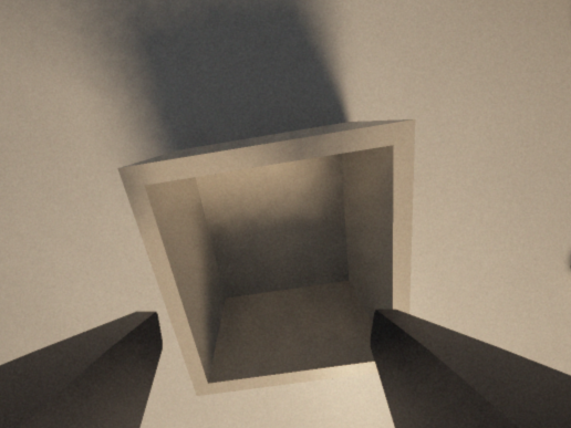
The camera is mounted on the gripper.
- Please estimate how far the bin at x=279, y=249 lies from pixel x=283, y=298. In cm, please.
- ~3.2 centimeters.
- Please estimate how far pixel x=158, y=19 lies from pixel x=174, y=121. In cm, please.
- ~4.7 centimeters.
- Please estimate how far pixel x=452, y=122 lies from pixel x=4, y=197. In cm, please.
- ~26.2 centimeters.
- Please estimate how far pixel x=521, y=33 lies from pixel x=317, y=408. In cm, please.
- ~28.2 centimeters.
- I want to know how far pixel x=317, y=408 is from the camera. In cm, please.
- ~22.0 centimeters.
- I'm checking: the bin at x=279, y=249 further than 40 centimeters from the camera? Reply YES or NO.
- NO.
